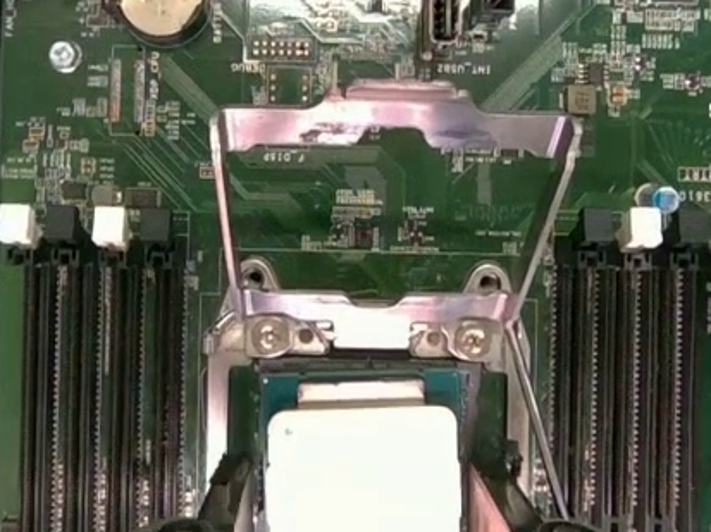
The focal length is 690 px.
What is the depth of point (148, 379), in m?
0.16
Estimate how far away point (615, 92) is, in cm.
16.4
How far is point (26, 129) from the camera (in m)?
0.16
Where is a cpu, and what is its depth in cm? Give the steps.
Position in the image: (362, 493)
Edges: (264, 488), (462, 488)
Apparent size = 462 − 264 = 198 px
Actual size ≈ 4.3 cm
Depth = focal length × actual size ÷ apparent size = 690 × 4.3 ÷ 198 = 15.0 cm
